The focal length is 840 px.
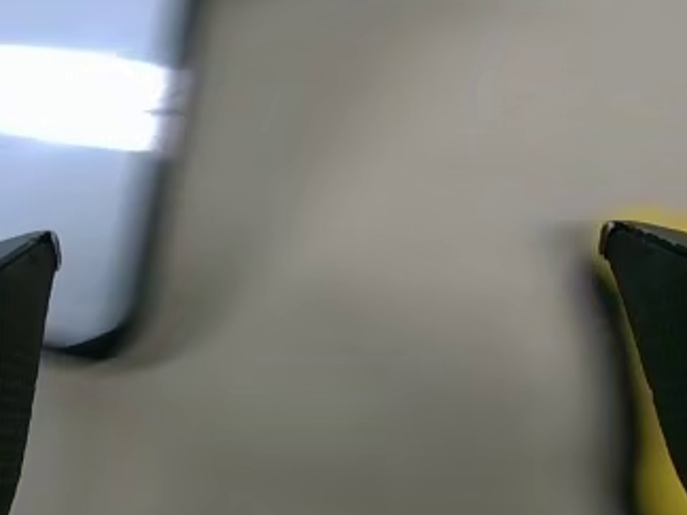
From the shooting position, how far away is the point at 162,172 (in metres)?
0.177

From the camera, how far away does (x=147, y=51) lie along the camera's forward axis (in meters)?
0.178

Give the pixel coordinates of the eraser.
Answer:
(666, 496)

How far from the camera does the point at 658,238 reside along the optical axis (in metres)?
0.097

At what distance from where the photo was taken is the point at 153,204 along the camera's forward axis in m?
0.175

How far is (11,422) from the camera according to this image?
0.085m

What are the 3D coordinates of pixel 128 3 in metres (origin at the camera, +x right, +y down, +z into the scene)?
(-0.048, -0.057, 0.179)

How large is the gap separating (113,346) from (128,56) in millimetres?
63

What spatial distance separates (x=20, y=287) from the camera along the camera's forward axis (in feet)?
0.290

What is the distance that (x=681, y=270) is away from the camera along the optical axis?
0.092 m

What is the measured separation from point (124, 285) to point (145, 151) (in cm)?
2.9

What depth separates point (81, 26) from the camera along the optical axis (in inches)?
7.07

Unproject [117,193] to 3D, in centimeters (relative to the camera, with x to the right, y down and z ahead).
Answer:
(-4.9, -1.4, 17.6)
